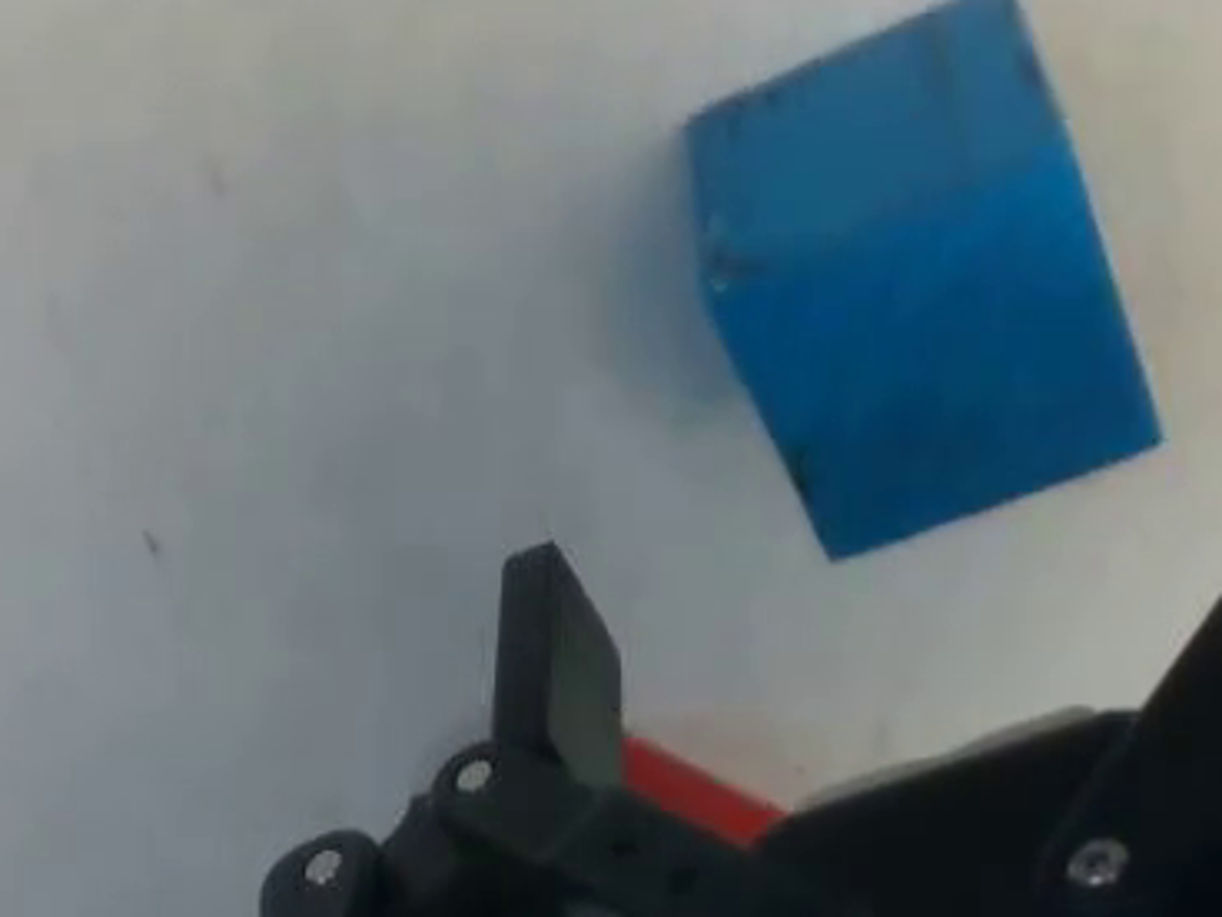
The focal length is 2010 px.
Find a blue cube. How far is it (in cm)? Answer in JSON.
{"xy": [901, 254], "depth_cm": 25.3}
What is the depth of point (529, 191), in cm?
30.0
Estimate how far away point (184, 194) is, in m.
0.30
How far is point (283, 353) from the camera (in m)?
0.32
